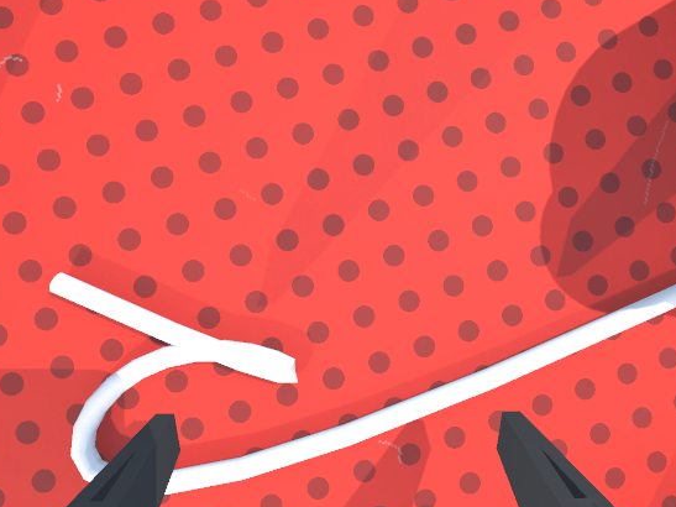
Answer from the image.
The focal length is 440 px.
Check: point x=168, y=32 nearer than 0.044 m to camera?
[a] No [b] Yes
a

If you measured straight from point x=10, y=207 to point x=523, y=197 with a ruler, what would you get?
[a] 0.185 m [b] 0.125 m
b

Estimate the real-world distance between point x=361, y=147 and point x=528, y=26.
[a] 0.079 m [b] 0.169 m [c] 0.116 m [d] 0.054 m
d

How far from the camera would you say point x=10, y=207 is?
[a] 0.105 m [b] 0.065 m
a

